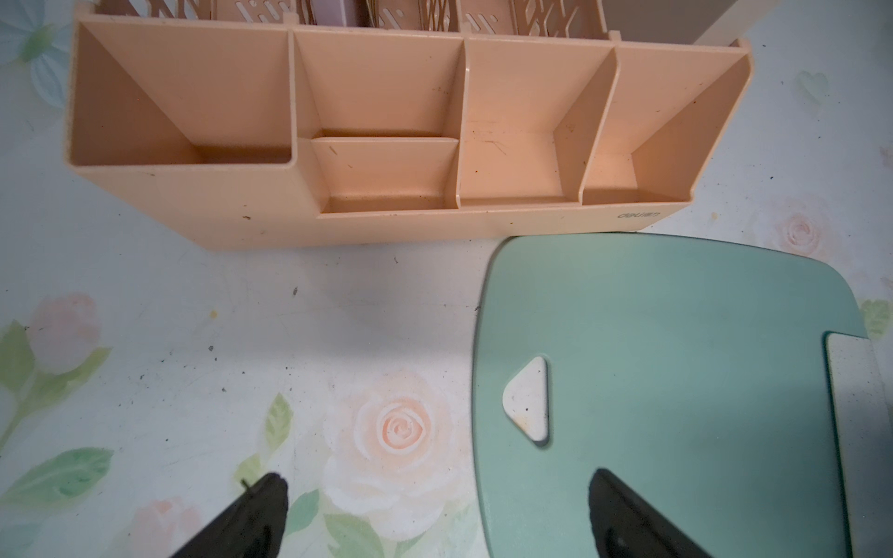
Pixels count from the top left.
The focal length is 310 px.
The gripper's remaining advance to be level with the board @ (676, 348) is 5.4 in.
Relative to the gripper's fingertips, the peach file organizer @ (386, 145) is positioned 1.1 in to the left, 3.0 in up and 4.7 in forward.
